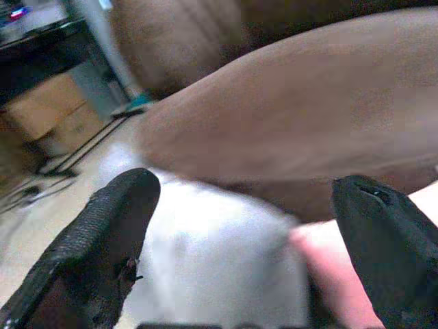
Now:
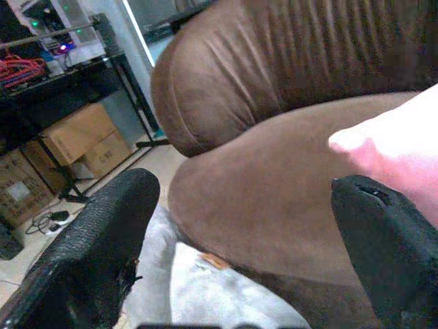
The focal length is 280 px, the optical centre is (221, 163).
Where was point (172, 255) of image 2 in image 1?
hidden
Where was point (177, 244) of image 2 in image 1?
hidden
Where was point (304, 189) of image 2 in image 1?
[267, 97]
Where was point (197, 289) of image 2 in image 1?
hidden
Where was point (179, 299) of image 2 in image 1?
hidden
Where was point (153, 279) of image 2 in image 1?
hidden
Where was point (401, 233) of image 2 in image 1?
on the gripper
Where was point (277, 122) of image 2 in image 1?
[244, 56]
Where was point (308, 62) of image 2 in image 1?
out of view
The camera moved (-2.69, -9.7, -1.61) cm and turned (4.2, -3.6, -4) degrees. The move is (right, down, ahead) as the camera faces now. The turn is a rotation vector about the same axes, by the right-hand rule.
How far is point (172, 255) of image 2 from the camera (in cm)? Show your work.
In image 1: hidden, so can't triangulate
Depth by eye ≈ 48.1 cm
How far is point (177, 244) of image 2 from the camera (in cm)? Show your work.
In image 1: hidden, so can't triangulate
Depth by eye ≈ 47.8 cm
